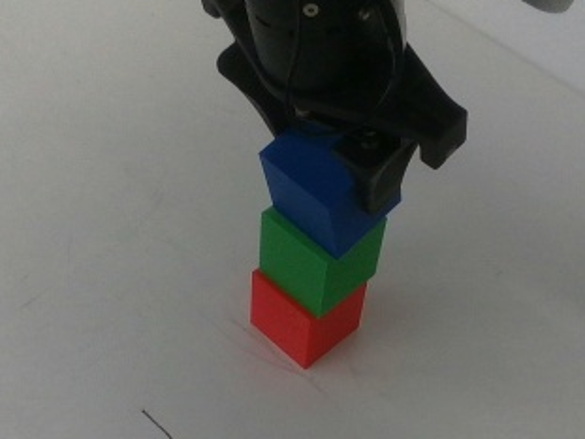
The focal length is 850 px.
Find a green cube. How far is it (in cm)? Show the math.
Position in the image: (318, 277)
Endpoints: (260, 258), (374, 270)
Size in pixels = sqrt((374 - 260)^2 + (270 - 258)^2) = 115 px
Real size: about 6.5 cm
Distance = focal length * real size / size in pixels = 850 * 6.5 / 115 = 48.0 cm
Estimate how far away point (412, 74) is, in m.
0.345
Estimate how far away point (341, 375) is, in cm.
52.0
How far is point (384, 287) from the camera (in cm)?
56.5
